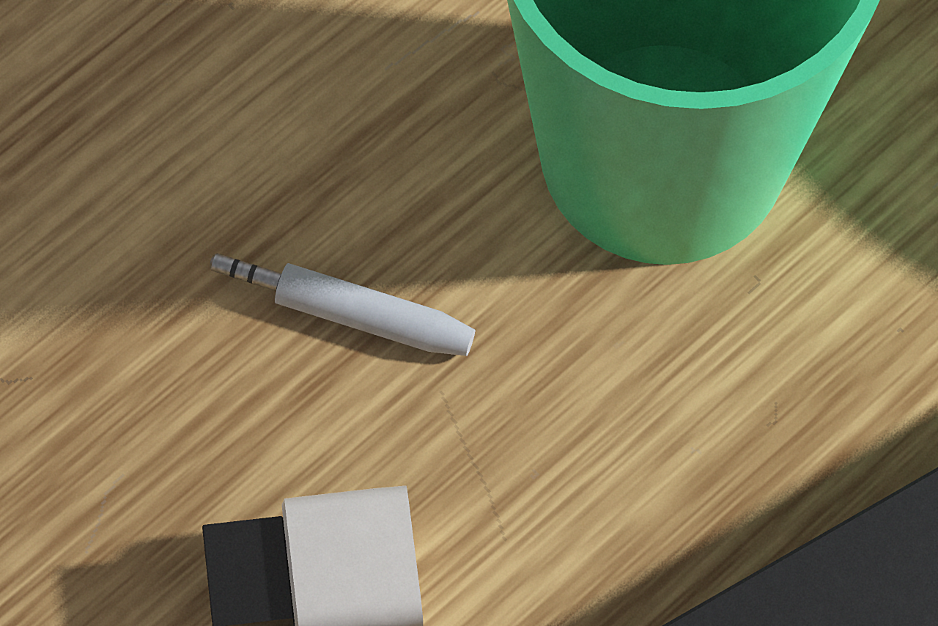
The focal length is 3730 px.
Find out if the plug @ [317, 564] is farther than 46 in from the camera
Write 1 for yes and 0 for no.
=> 0
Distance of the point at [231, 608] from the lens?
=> Looks like 26.1 in.
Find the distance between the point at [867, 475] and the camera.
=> Looks like 27.2 in.
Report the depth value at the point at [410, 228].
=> 27.9 in or so.
